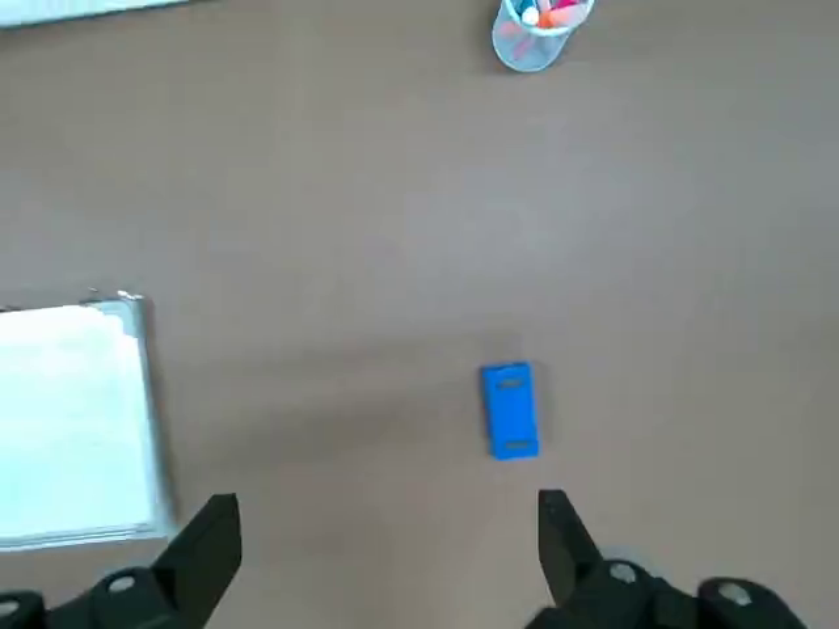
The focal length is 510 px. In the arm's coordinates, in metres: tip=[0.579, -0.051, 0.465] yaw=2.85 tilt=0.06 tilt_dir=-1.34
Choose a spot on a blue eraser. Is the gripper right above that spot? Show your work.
Blue eraser: at (507, 383)
Spot straight below the gripper: (427, 339)
Error right in the image ~ 0.092 m
Error up in the image ~ -0.049 m
Image right, in the arm's axes = (cos(yaw), sin(yaw)) = (cos(2.85), sin(2.85)) = (-0.958, 0.287)
Image up, in the arm's axes = (-sin(yaw), cos(yaw)) = (-0.287, -0.958)
Move = error right * image right + error up * image up = 0.092 * (-0.958, 0.287) + (-0.049) * (-0.287, -0.958) = (-0.074, 0.073) m
Target = tip + move = (0.579, -0.051) + (-0.074, 0.073) = (0.505, 0.022) m
Length of the move = sqrt((-0.074)**2 + 0.073**2) = 0.104 m
Lined up (within 0.02 m)? 0.104 >= 0.02, so no
